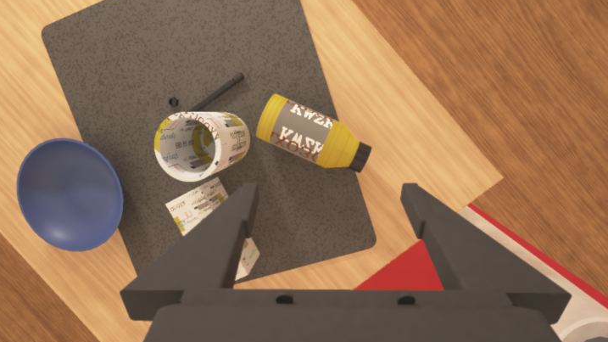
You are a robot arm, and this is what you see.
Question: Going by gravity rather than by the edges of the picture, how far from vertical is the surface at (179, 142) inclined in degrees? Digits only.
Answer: 0

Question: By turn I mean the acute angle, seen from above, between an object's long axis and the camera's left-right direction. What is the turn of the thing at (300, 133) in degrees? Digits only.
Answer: 24

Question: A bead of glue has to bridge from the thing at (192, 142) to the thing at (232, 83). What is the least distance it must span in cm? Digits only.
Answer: 1.2

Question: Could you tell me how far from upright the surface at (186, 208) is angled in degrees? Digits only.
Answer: 90

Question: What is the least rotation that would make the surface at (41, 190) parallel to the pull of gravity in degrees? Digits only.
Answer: 49

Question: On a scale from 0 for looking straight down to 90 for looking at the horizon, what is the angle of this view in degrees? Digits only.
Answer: 12

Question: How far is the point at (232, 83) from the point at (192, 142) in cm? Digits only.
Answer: 7.8

